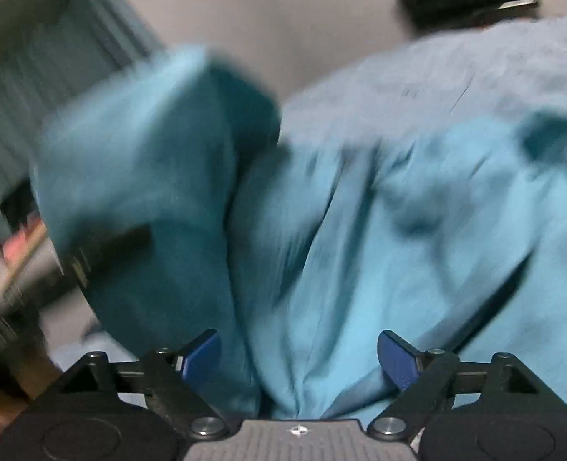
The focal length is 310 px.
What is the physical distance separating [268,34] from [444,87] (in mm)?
2215

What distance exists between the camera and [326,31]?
2023 millimetres

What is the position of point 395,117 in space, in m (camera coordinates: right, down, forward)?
(0.224, -0.235, 0.579)

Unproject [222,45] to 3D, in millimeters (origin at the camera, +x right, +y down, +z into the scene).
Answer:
(-462, -1383, 1998)

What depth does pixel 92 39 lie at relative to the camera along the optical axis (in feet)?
5.343

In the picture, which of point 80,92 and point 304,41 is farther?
point 304,41

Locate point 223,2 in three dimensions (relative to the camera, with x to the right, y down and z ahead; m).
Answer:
(-0.502, -1.835, 1.972)

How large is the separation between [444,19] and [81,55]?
234.3 centimetres

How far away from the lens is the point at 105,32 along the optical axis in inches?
65.34

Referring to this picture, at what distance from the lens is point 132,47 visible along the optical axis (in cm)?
172.8

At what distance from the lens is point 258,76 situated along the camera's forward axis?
219.5 cm

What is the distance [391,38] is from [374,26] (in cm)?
14.3

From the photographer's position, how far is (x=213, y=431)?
5.1cm

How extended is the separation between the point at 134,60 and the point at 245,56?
829 mm

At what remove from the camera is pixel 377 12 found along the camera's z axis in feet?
5.592

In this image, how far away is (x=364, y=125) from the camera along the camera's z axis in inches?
24.39

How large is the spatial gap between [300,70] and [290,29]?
1.256ft

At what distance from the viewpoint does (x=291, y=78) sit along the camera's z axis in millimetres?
2402

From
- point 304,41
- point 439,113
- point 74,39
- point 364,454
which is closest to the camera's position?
point 364,454

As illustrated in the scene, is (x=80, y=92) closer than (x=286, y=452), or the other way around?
(x=286, y=452)

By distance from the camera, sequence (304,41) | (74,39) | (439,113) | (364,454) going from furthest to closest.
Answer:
(304,41)
(74,39)
(439,113)
(364,454)

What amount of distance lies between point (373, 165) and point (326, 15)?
224.4 centimetres

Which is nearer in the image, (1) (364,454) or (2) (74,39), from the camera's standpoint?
(1) (364,454)
